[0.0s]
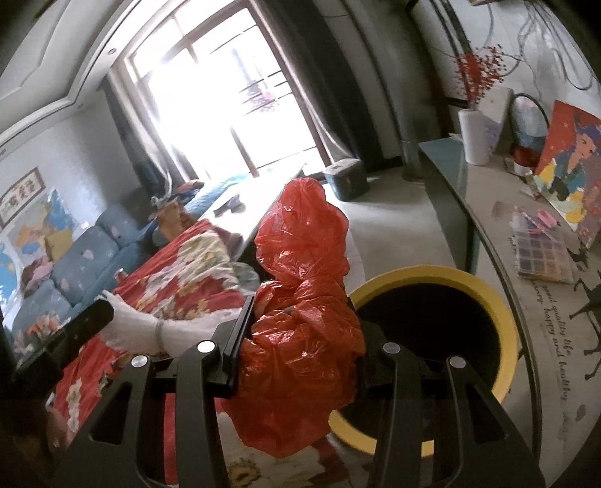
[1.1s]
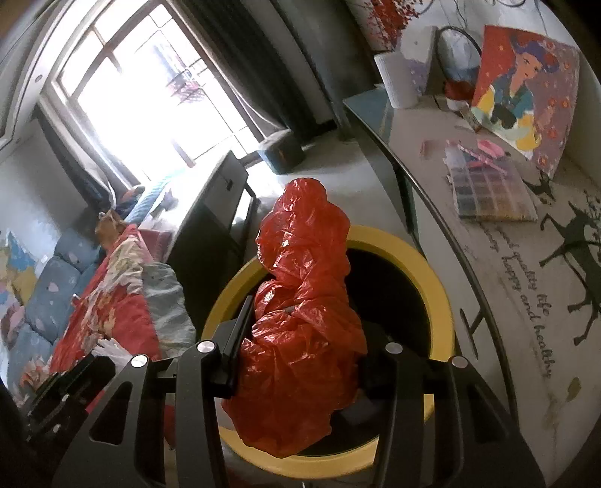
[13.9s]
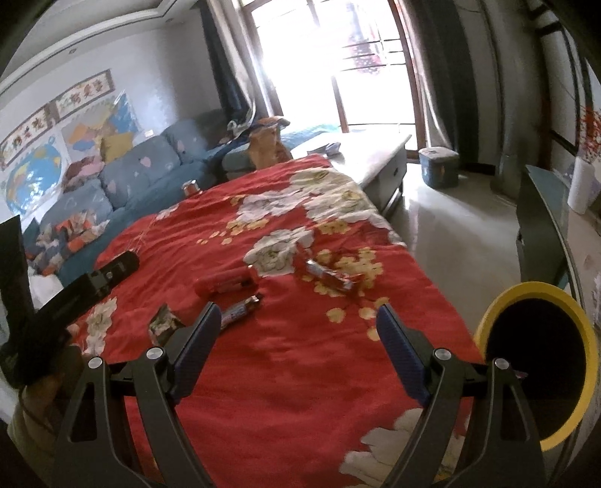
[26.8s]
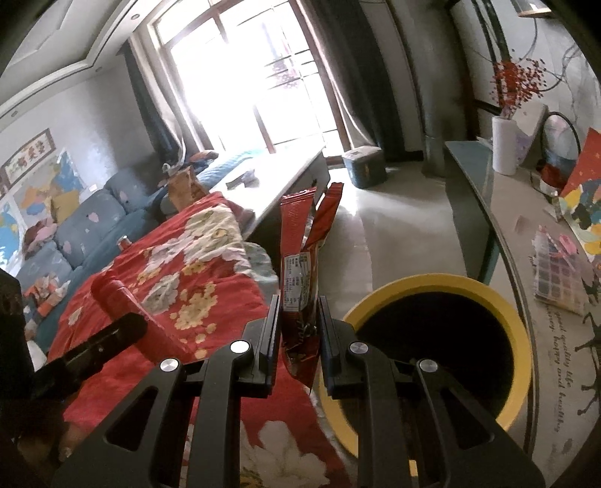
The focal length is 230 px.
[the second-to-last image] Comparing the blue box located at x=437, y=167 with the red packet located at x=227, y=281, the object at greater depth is the blue box.
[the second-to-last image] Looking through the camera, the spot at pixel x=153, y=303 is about 12.6 in away.
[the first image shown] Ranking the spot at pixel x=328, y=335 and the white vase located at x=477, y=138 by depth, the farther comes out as the white vase located at x=477, y=138.
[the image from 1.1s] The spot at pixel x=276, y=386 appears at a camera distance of 2.6 in.
